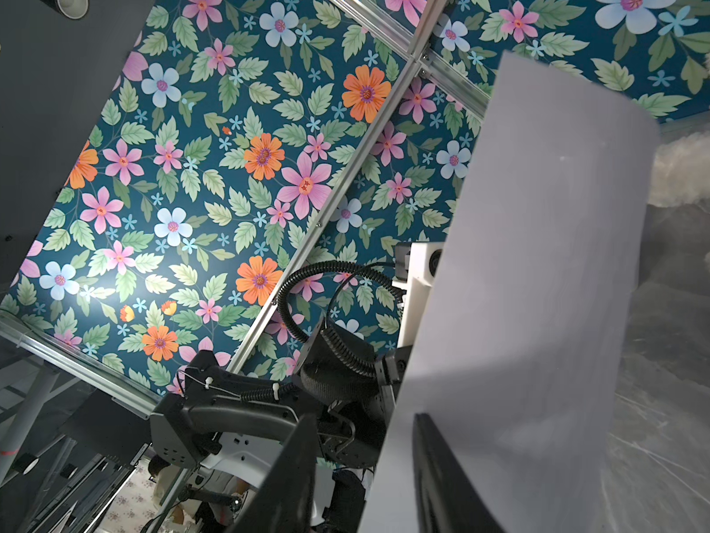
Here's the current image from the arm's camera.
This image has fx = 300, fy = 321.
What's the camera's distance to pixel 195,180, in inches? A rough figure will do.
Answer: 28
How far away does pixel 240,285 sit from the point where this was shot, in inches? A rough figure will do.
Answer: 30
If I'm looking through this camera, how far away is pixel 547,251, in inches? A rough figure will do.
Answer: 4
